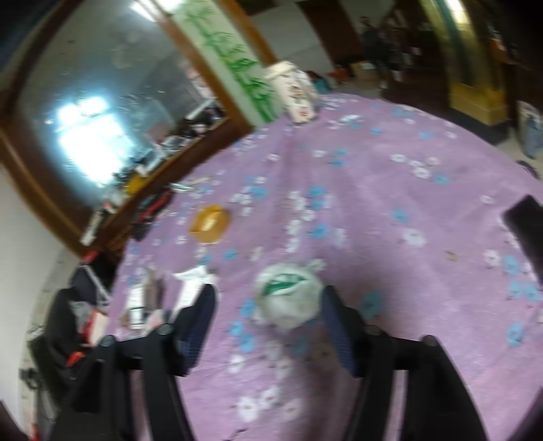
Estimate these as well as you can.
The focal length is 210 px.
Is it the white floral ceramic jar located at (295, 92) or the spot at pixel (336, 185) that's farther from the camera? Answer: the white floral ceramic jar located at (295, 92)
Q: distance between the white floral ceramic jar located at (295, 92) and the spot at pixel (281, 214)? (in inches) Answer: 14.5in
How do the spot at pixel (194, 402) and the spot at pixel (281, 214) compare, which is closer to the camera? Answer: the spot at pixel (194, 402)
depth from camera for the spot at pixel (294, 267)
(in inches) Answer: 7.4in
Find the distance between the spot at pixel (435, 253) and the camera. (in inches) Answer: 6.1in
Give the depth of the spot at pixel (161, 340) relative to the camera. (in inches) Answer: 2.8in
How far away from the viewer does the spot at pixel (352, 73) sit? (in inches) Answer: 109.5in
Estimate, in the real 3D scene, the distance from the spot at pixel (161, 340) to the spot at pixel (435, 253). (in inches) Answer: 9.0in
